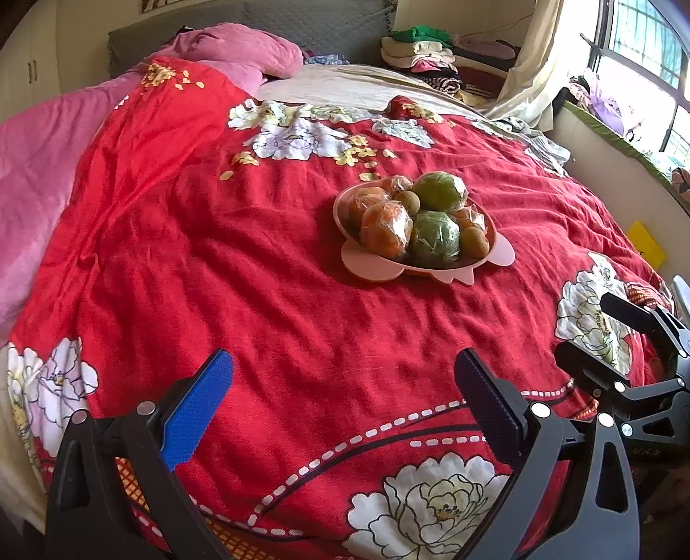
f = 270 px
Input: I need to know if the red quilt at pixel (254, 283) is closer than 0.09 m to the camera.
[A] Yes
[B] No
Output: [B]
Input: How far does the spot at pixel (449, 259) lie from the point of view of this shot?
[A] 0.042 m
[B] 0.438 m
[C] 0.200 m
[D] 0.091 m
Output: [C]
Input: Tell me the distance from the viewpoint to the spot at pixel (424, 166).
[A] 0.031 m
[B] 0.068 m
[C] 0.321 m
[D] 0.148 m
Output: [C]
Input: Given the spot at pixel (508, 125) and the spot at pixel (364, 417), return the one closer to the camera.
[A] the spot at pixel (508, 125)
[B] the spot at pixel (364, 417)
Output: [B]
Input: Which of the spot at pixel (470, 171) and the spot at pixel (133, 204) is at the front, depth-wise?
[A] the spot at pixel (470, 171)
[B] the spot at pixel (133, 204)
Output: [B]
